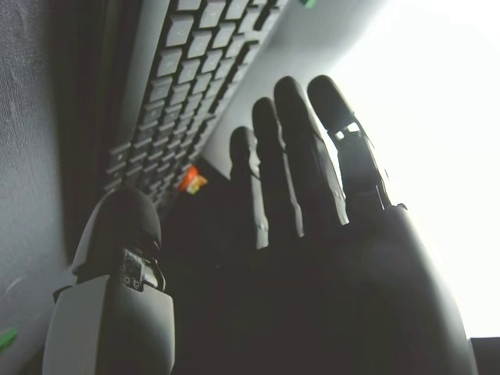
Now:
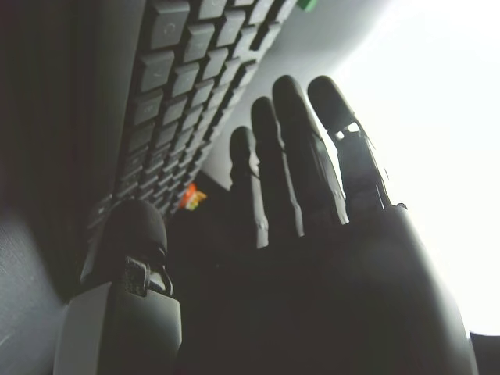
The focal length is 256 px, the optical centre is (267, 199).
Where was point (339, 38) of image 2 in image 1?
[337, 36]
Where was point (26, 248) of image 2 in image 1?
[52, 183]
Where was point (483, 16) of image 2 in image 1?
[467, 21]
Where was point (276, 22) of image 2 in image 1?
[276, 6]
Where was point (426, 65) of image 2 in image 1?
[415, 64]
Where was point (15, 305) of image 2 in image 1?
[32, 244]
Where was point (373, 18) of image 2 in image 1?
[368, 18]
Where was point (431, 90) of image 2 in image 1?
[420, 88]
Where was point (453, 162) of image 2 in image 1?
[439, 157]
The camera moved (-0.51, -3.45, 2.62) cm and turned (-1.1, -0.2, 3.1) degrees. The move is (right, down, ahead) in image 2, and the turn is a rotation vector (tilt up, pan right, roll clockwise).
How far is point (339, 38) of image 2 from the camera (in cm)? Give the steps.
Same point in image 1: (337, 36)
Lens distortion: small
Without the rotation = (337, 36) rotated by (1.1, 0.2, -3.1) degrees = (330, 25)
Shift in y = 25 - 38 = -13 px
Pixels from centre = 25 - 199 = -174 px
Depth = (focal length * move down - pixels from centre * move ahead) / shift = (256 * (-3.45) - (-174) * 2.62) / (-13) = (-883.2 - (-455.88)) / (-13) = -427.32 / (-13) = 32.9 cm
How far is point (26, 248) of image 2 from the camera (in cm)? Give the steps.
Same point in image 1: (52, 183)
Lens distortion: small
Without the rotation = (52, 183) rotated by (1.1, 0.2, -3.1) degrees = (53, 190)
Shift in y = 190 - 248 = -58 px
Pixels from centre = 190 - 199 = -9 px
Depth = (focal length * move down - pixels from centre * move ahead) / shift = (256 * (-3.45) - (-9) * 2.62) / (-58) = (-883.2 - (-23.58)) / (-58) = -859.62 / (-58) = 14.8 cm
